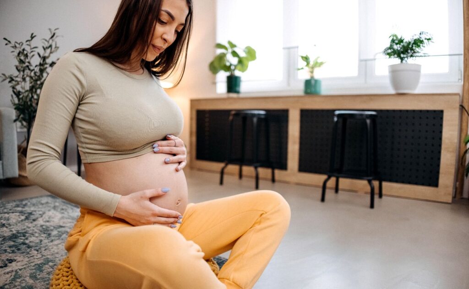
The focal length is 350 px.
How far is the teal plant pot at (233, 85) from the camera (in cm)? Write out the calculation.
Edges: (233, 74), (233, 93)
Actual span ≈ 22.8 cm
Span in the image = 93 - 74 = 19 px
Depth = focal length · actual span / span in the image = 350 · 22.8 / 19 = 420.0 cm
